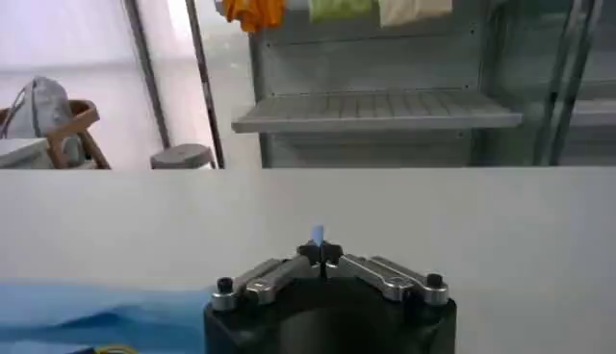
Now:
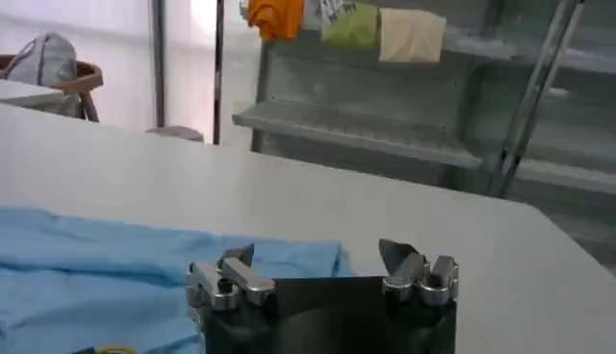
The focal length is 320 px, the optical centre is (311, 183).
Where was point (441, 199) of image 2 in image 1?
[499, 183]
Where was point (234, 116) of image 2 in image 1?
[234, 124]
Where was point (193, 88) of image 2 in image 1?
[191, 102]
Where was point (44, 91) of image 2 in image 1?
[28, 143]
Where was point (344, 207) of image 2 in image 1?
[376, 224]
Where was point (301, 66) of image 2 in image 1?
[296, 53]
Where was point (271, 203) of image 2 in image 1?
[280, 239]
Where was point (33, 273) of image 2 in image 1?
out of view
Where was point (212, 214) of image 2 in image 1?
[203, 276]
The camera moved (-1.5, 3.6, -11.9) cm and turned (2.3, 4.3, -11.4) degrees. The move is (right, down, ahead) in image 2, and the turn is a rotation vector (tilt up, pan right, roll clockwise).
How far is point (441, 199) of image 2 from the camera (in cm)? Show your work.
Match in image 1: (499, 183)
Lens distortion: small
Without the rotation = (499, 183) rotated by (-2.3, -4.3, 11.4) degrees = (464, 229)
Parallax in y = 229 - 199 = 30 px
Pixels from centre = 229 - 183 = 46 px
Depth = (focal length · move down - pixels from centre · move ahead) / parallax = (320 · 3.6 - 46 · (-11.9)) / 30 = (1152 - (-547.4)) / 30 = 1699.4 / 30 = 56.6 cm
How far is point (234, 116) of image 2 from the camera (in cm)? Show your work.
Match in image 1: (234, 124)
Lens distortion: small
Without the rotation = (234, 124) rotated by (-2.3, -4.3, 11.4) degrees = (221, 120)
Parallax in x = 221 - 234 = -13 px
Pixels from centre = 221 - 311 = -90 px
Depth = (focal length · move right - pixels from centre · move ahead) / parallax = (320 · (-1.5) - (-90) · (-11.9)) / (-13) = (-480 - 1071) / (-13) = -1551 / (-13) = 119.3 cm
